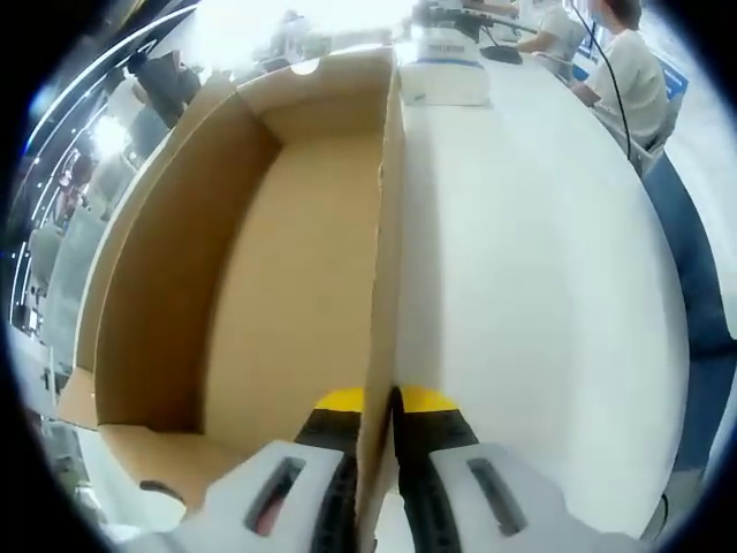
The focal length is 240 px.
Which is farther away in this picture, the surface at column 235, row 424 or the surface at column 450, row 134? -> surface at column 450, row 134
Where along the depth axis is the surface at column 539, row 121, counting from the camera in cm? Leave out the unit. -> 20.1
Checking: how far is the surface at column 256, row 270 from my camera right now in cm? Leave out the unit. -> 17.1
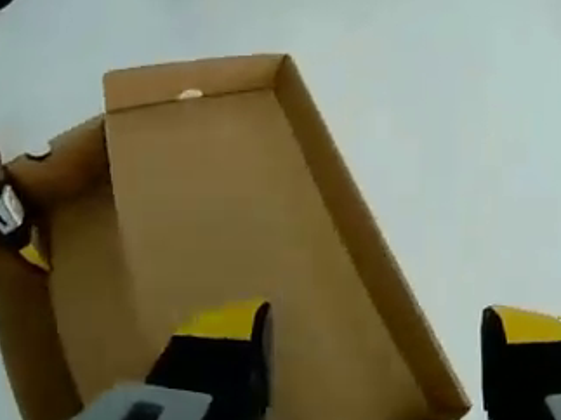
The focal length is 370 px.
Which is farther away in this picture, the surface at column 513, row 19 or the surface at column 303, row 183? -> surface at column 513, row 19
Where along the depth axis is the surface at column 197, row 295, counting from the camera in cm? Leave out the unit. -> 23.2
Checking: how far is the surface at column 494, row 271 from my camera right now in cm? Leave out the unit. -> 29.0
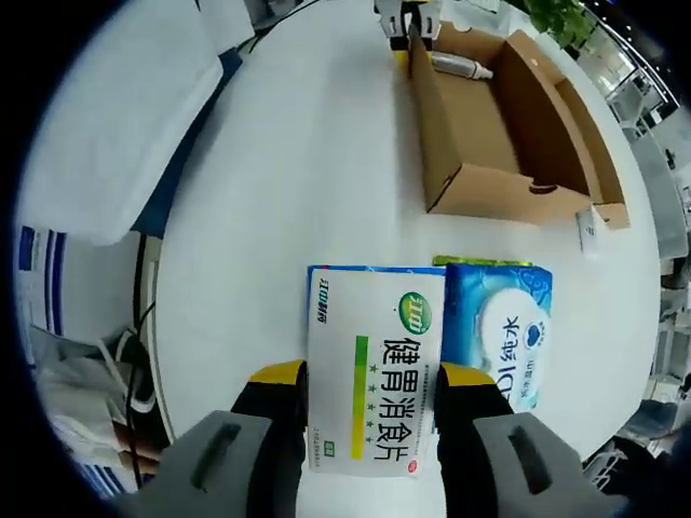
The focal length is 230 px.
Which is farther away in this picture, the surface at column 381, row 289 or the surface at column 227, row 188? -> surface at column 227, row 188
Where along the depth axis is the surface at column 329, row 291, counting from the camera in cm? Leave out the unit. -> 9.7
Checking: how far is the surface at column 374, row 365 from my camera right now in cm? Leave out the unit. -> 9.1
